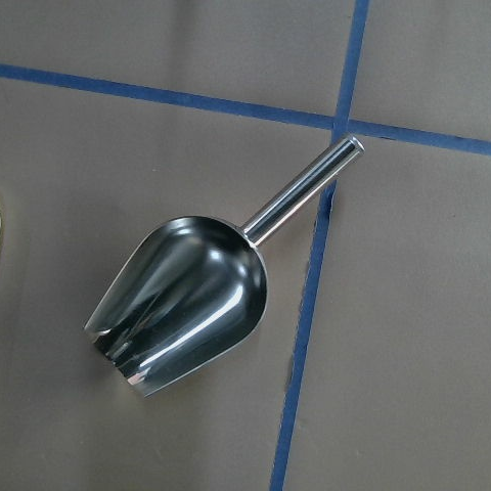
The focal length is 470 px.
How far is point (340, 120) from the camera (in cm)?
35.7
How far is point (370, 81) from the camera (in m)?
0.356
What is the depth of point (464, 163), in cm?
35.5
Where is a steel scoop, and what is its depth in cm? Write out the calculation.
Location: (186, 297)
Endpoints: (116, 366), (348, 135)
Span in the image = sqrt((348 - 116)**2 + (366 - 135)**2) = 327 px
True span ~ 23.3 cm
Distance from the camera = focal length * true span / span in the image = 470 * 23.3 / 327 = 33.5 cm
